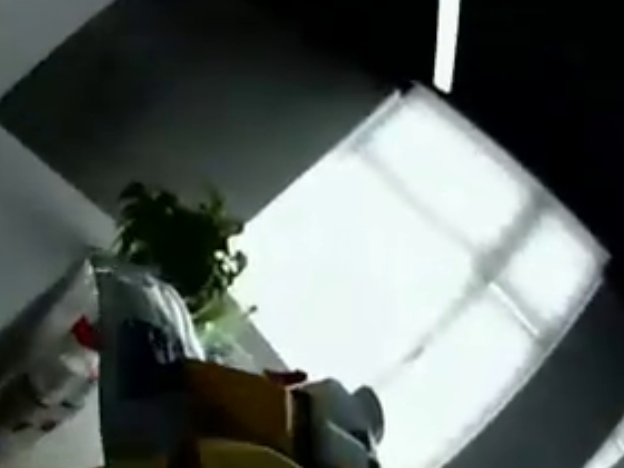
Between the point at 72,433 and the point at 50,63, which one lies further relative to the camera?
the point at 50,63

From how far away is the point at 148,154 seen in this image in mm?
2961

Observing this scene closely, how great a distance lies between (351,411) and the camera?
260 millimetres

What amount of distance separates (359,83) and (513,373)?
2.04 meters

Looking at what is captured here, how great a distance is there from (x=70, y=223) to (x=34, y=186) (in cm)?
13.4

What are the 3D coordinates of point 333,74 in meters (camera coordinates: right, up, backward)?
(0.185, 1.072, -3.115)

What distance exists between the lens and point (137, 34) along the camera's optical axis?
3.33 m

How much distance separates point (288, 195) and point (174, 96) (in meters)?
1.10

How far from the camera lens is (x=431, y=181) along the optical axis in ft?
9.21

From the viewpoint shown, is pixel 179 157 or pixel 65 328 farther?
pixel 179 157

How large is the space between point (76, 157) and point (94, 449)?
9.824ft

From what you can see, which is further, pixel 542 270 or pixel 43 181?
pixel 542 270

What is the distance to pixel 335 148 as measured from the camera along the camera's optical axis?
292.6 centimetres

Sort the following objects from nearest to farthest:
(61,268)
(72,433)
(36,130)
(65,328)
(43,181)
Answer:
1. (65,328)
2. (72,433)
3. (61,268)
4. (43,181)
5. (36,130)

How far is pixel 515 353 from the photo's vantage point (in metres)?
2.39

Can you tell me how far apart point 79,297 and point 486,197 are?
2.73 metres

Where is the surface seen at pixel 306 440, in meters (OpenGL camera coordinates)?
(0.003, -0.109, -0.237)

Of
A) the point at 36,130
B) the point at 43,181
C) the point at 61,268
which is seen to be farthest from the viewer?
the point at 36,130

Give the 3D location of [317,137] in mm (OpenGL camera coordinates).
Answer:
(49, 606, -2960)

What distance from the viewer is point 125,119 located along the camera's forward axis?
10.031 ft

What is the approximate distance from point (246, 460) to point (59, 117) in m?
3.63

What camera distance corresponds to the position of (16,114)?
3112mm

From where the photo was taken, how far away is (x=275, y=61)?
10.425 ft
